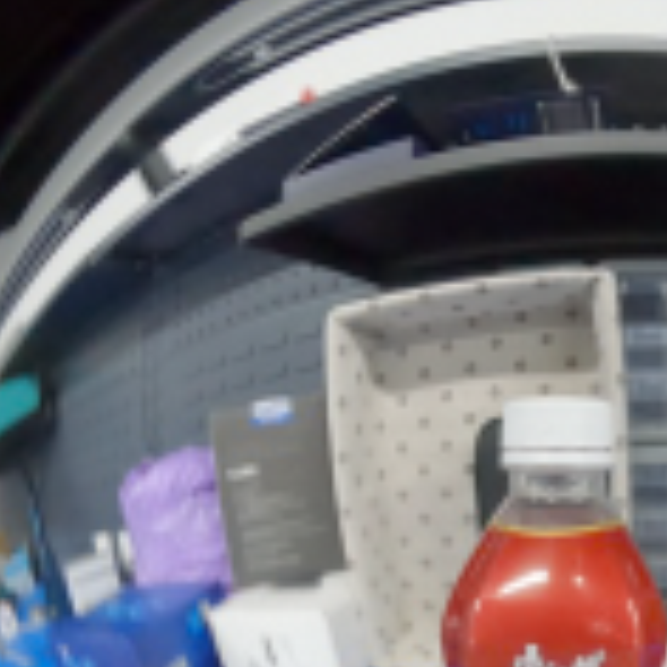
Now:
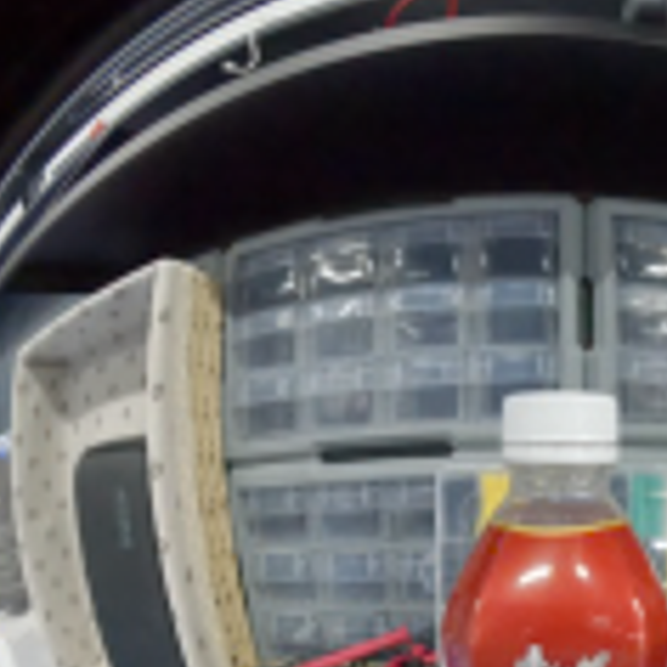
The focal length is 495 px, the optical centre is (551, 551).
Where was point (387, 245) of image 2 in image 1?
out of view
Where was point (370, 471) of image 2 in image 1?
out of view
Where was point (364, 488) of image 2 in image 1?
out of view
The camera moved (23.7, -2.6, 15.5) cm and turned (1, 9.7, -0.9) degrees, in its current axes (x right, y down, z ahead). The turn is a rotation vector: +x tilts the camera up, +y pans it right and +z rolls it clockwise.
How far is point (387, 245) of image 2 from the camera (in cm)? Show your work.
Same point in image 1: out of view, so can't triangulate
Depth by eye ≈ 29.2 cm
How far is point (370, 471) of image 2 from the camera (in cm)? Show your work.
Same point in image 1: out of view, so can't triangulate
Depth by eye ≈ 33.7 cm
